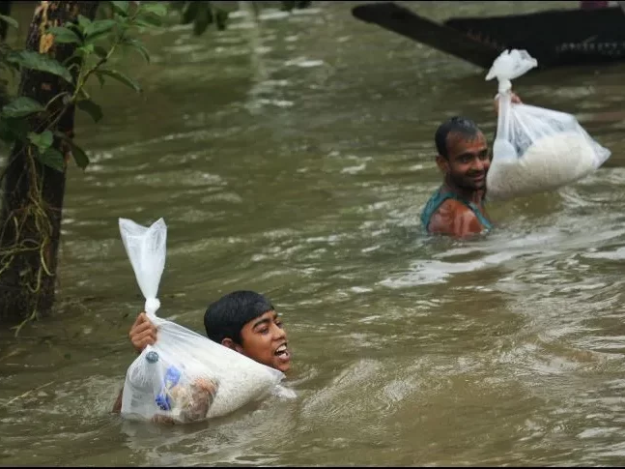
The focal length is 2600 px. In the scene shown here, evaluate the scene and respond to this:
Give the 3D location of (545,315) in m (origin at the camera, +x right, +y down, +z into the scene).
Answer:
(0.93, 0.33, 10.45)

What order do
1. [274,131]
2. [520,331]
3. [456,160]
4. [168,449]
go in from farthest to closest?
[274,131] > [456,160] > [520,331] > [168,449]

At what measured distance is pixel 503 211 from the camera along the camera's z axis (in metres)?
14.4

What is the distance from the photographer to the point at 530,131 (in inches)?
525

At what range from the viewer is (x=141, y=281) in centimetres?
832

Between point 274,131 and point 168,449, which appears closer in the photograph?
point 168,449

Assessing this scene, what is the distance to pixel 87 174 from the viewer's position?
57.9 ft

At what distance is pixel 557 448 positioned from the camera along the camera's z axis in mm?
7616

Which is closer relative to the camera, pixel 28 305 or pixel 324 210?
pixel 28 305

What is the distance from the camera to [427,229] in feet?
44.2

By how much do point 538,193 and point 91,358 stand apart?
4.05 meters

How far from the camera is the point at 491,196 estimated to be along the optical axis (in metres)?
13.5

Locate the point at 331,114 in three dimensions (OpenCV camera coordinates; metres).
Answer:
(0.15, -0.93, 20.16)

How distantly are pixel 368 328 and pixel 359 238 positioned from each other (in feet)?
9.76

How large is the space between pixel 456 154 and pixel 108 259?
1964 millimetres

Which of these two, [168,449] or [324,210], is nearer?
[168,449]

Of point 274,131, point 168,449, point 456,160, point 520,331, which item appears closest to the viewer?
point 168,449

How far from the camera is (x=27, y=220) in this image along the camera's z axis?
1146 centimetres

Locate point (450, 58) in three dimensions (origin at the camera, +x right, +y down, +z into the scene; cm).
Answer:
(128, -163, 2415)

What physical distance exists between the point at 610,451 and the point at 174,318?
4.32 meters

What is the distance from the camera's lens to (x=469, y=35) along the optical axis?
20.8m

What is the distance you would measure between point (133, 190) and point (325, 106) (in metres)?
4.48

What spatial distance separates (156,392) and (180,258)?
5.14 m
